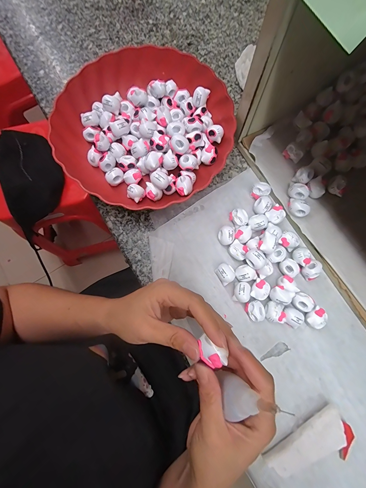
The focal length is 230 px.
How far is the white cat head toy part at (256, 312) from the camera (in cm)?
28.6
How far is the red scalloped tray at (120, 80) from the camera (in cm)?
33.0
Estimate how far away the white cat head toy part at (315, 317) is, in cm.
28.3
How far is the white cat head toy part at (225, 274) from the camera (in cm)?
29.5
